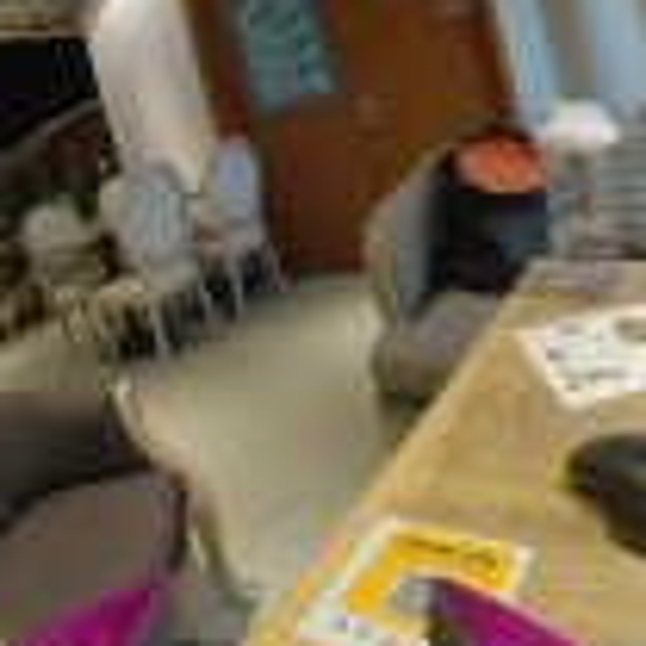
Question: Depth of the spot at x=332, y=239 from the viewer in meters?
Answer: 3.53 m

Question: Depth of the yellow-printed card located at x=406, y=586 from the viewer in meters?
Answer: 0.28 m

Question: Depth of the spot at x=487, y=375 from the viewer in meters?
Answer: 0.48 m

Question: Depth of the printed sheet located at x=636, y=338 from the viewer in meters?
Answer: 0.47 m

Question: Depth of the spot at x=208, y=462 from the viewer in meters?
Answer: 1.91 m

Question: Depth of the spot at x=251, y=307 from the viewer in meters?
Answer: 3.46 m

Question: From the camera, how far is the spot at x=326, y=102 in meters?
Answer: 3.11 m

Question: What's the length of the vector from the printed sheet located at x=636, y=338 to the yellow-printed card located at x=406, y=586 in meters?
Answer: 0.35 m

